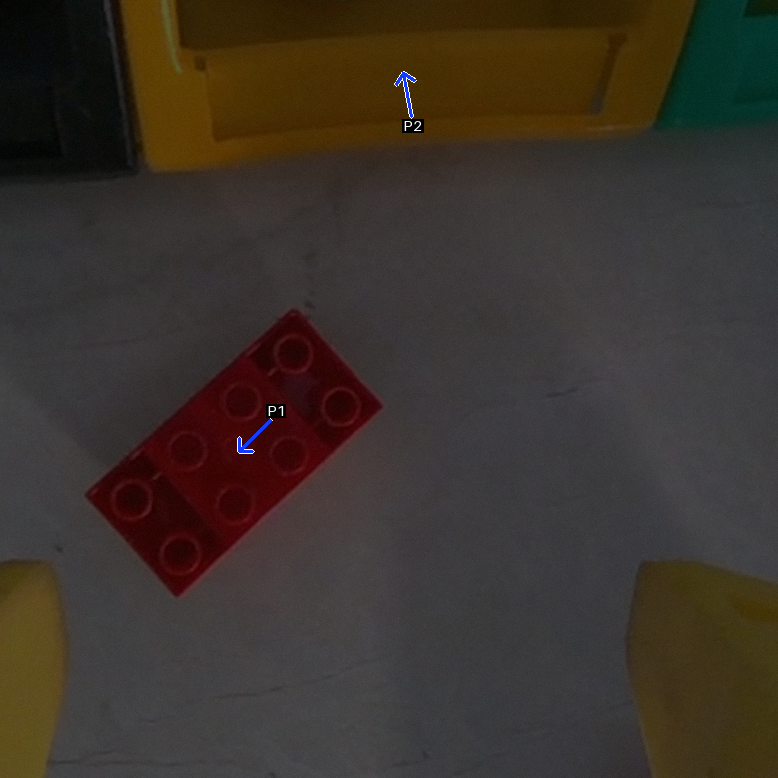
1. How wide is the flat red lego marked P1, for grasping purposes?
approximately 31 mm
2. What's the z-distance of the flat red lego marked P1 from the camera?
approximately 214 mm
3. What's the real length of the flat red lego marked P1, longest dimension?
approximately 63 mm
